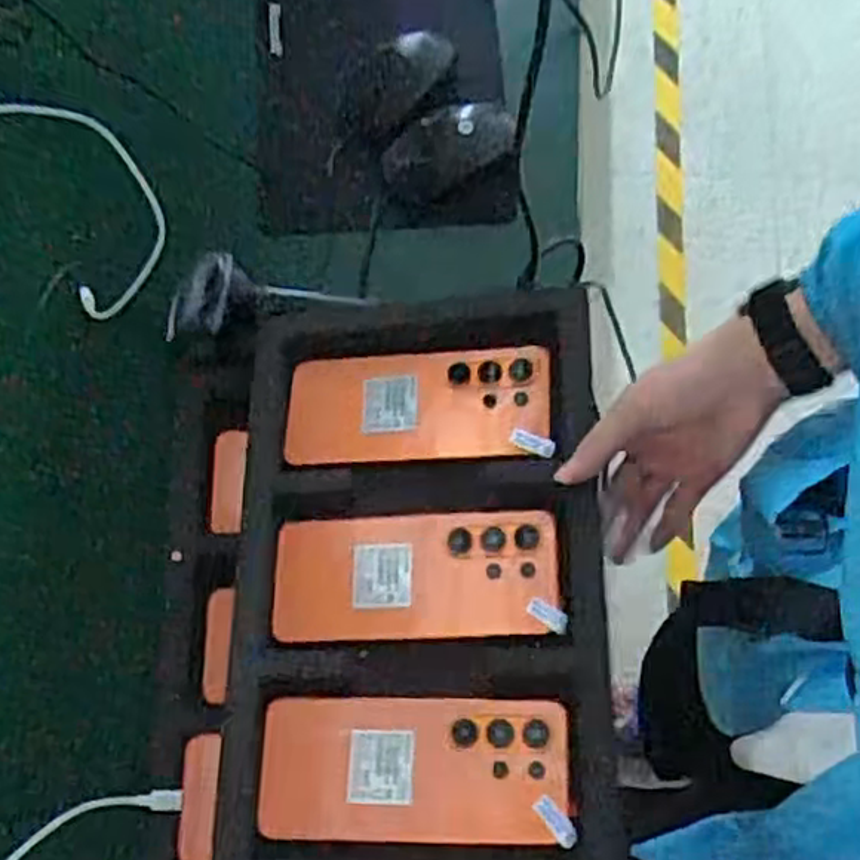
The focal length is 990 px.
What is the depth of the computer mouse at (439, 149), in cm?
76.2
